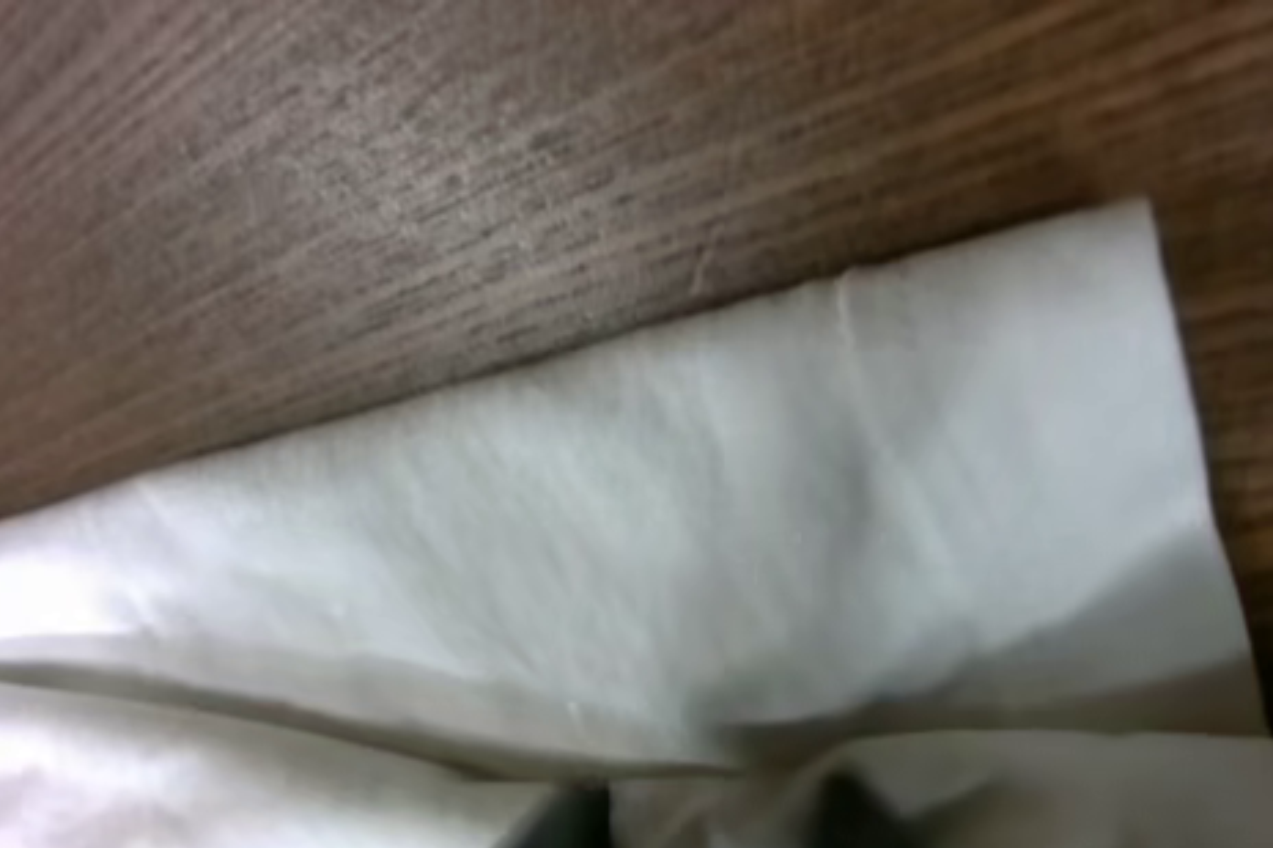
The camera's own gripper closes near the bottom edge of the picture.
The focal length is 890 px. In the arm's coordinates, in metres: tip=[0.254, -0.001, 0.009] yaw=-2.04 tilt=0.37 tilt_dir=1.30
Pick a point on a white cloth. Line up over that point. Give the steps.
White cloth: pixel (813, 522)
Spot straight below the gripper: (754, 736)
Error right in the picture ≈ 0.004 m
Error up in the picture ≈ 0.029 m
Picture right, in the arm's axes = (cos(yaw), sin(yaw)) = (cos(-2.04), sin(-2.04)) = (-0.452, -0.892)
Picture up, in the arm's axes = (-sin(yaw), cos(yaw)) = (0.892, -0.452)
Move = error right * picture right + error up * picture up = 0.004 * (-0.452, -0.892) + 0.029 * (0.892, -0.452) = (0.024, -0.017) m
New position = tip + move = (0.254, -0.001) + (0.024, -0.017) = (0.278, -0.018) m
Length of the move = sqrt(0.024^2 + (-0.017)^2) = 0.029 m
Lined up before the move (within 0.02 m)? 0.029 >= 0.02, so no
